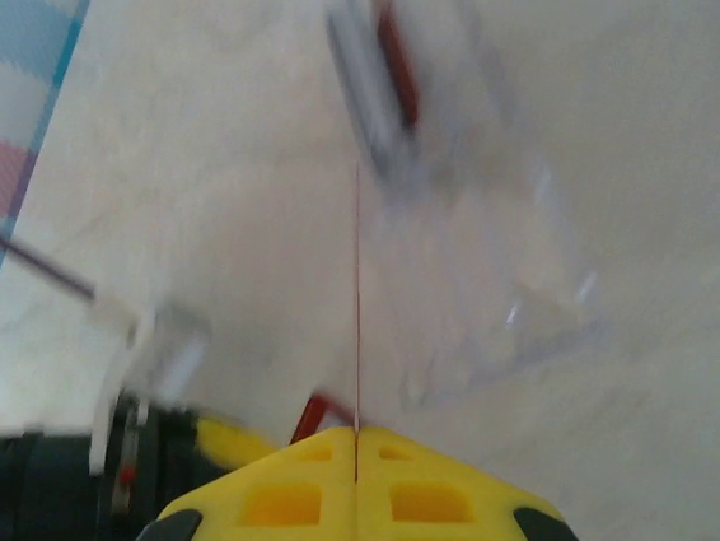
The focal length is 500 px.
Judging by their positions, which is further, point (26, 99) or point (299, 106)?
point (26, 99)

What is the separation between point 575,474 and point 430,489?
177 millimetres

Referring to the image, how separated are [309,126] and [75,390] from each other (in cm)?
30.9

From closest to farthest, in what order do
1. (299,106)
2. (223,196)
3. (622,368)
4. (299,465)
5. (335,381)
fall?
(299,465) → (622,368) → (335,381) → (299,106) → (223,196)

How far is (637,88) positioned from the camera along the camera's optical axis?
0.757ft

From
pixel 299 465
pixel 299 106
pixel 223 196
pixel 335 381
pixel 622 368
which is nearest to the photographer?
pixel 299 465

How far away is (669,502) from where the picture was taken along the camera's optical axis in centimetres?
19.8

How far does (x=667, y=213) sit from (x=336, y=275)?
17.2 centimetres

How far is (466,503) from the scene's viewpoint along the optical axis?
0.07 meters

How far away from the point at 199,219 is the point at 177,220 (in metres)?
0.03

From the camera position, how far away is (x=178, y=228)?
0.39 m

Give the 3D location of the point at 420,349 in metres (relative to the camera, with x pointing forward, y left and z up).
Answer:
(0.265, -0.032, -0.042)

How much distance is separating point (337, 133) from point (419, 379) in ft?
0.54

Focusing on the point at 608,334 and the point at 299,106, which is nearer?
the point at 608,334

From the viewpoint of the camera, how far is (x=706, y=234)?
0.677 ft

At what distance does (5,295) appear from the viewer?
53.6cm

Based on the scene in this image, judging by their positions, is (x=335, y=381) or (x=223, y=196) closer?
(x=335, y=381)

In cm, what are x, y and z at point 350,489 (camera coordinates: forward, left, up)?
(6.8, 0.1, -3.0)

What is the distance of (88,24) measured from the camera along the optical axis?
0.55 m

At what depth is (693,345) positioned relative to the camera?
202 millimetres

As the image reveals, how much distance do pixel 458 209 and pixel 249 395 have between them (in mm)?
176

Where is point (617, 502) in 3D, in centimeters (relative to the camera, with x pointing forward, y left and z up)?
(20.6, -10.6, -9.5)

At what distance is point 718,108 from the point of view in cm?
21.2
